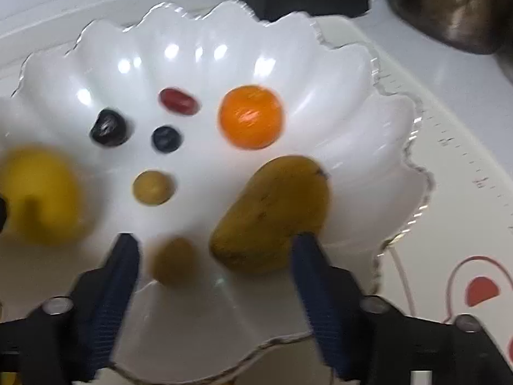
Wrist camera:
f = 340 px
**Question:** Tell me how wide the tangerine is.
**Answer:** About 4.5 centimeters

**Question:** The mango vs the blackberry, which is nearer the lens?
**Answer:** The mango

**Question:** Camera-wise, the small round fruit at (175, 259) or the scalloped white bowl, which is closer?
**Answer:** The small round fruit

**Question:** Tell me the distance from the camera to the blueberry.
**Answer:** About 23.7 centimeters

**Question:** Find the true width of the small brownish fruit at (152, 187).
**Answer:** About 2.7 centimeters

